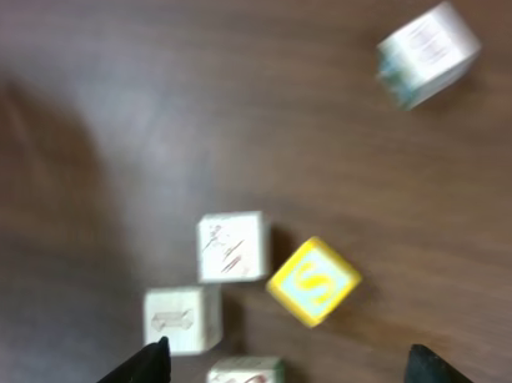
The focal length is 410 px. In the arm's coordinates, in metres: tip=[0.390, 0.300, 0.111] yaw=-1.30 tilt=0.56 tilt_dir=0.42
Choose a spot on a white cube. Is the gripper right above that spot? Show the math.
White cube: pixel (181, 308)
Going straight down, the gripper lands at: (306, 317)
Gap right in the picture ≈ -0.058 m
Gap up in the picture ≈ 0.003 m
Picture right, in the arm's axes = (cos(yaw), sin(yaw)) = (cos(-1.30), sin(-1.30)) = (0.267, -0.964)
Picture up, in the arm's axes = (-sin(yaw), cos(yaw)) = (0.964, 0.267)
Move = gap right * picture right + gap up * picture up = -0.058 * (0.267, -0.964) + 0.003 * (0.964, 0.267) = (-0.013, 0.057) m
Target = tip + move = (0.390, 0.300) + (-0.013, 0.057) = (0.377, 0.357) m
Distance to move = sqrt((-0.013)^2 + 0.057^2) = 0.058 m
Lined up (within 0.02 m)? 0.058 >= 0.02, so no
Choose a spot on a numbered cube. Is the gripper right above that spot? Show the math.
Numbered cube: pixel (314, 280)
Going straight down, the gripper lands at: (306, 317)
Gap right in the picture ≈ 0.004 m
Gap up in the picture ≈ 0.018 m
Picture right, in the arm's axes = (cos(yaw), sin(yaw)) = (cos(-1.30), sin(-1.30)) = (0.267, -0.964)
Picture up, in the arm's axes = (-sin(yaw), cos(yaw)) = (0.964, 0.267)
Move = gap right * picture right + gap up * picture up = 0.004 * (0.267, -0.964) + 0.018 * (0.964, 0.267) = (0.018, 0.001) m
Target = tip + move = (0.390, 0.300) + (0.018, 0.001) = (0.408, 0.301) m
Distance to move = sqrt(0.018^2 + 0.001^2) = 0.018 m
Lined up (within 0.02 m)? 0.018 < 0.02, so yes
